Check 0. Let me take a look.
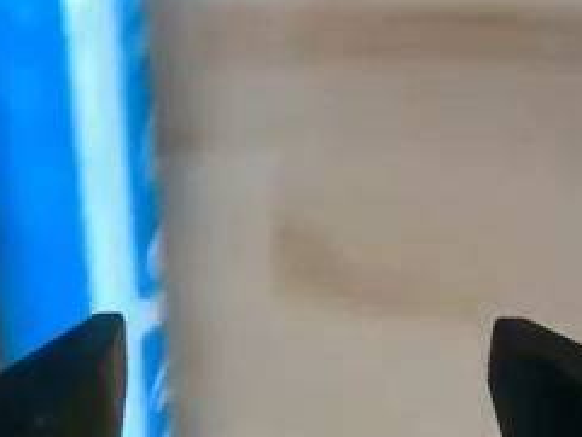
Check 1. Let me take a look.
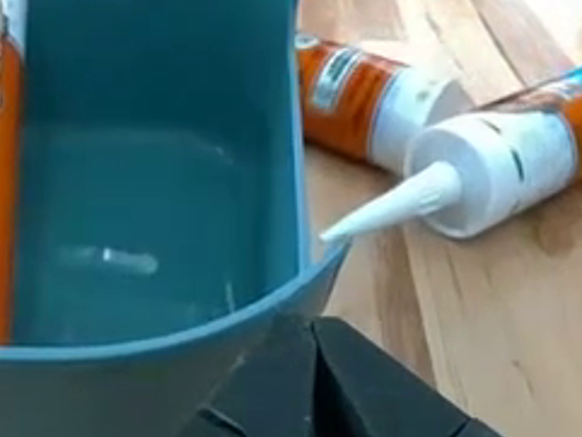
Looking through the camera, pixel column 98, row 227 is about 0.34 meters away.
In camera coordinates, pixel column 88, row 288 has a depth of 0.31 meters.
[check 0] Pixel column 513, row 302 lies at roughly 0.24 meters from the camera.
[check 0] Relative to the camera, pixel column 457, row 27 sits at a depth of 0.21 meters.
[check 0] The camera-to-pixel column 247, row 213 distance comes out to 0.23 meters.
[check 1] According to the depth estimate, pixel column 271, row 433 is 0.07 meters from the camera.
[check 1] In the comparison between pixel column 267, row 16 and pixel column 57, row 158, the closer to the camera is pixel column 267, row 16.
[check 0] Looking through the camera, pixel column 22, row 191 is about 0.19 meters away.
